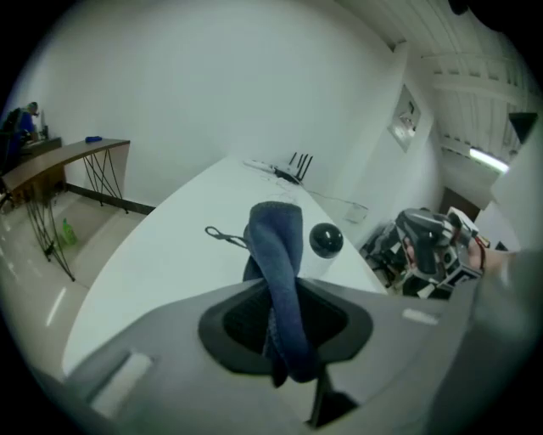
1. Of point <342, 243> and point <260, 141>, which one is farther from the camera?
Point <260, 141>.
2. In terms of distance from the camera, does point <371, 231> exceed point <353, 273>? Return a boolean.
True
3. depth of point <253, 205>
15.6 inches.
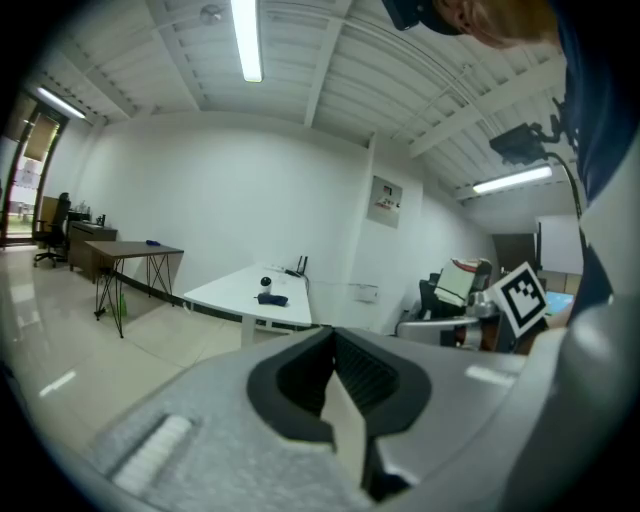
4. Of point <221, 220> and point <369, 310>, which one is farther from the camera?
Point <369, 310>.
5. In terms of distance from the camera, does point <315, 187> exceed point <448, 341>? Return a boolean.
True
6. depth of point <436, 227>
85.7 inches.
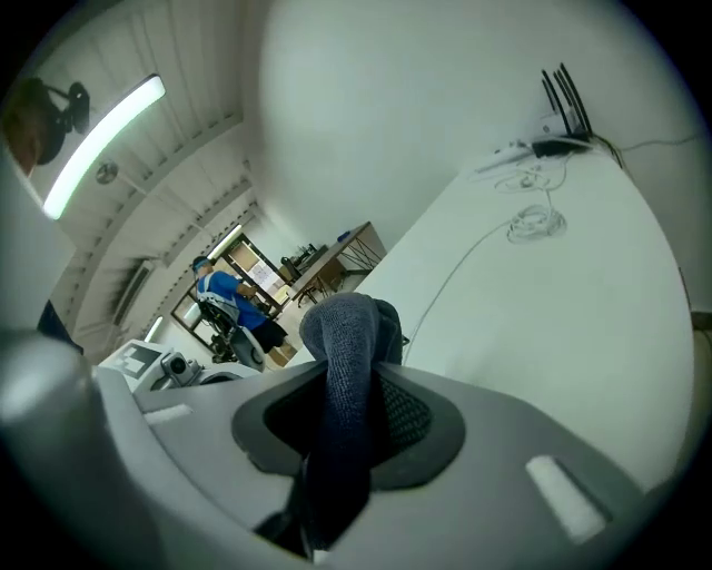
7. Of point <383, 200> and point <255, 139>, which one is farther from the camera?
Point <255, 139>.
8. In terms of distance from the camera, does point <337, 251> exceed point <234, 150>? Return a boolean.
False
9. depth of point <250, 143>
63.0 inches.
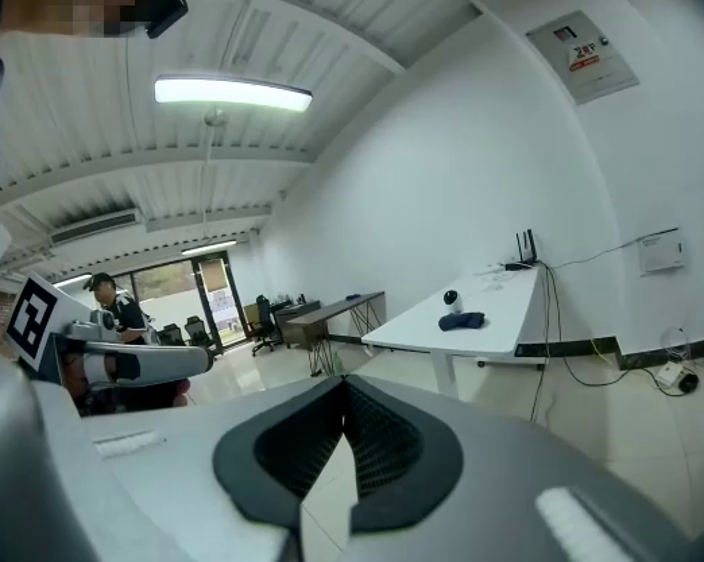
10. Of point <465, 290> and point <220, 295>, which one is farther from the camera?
Point <220, 295>.
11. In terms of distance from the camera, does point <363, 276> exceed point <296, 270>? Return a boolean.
False
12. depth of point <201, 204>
101.5 inches.
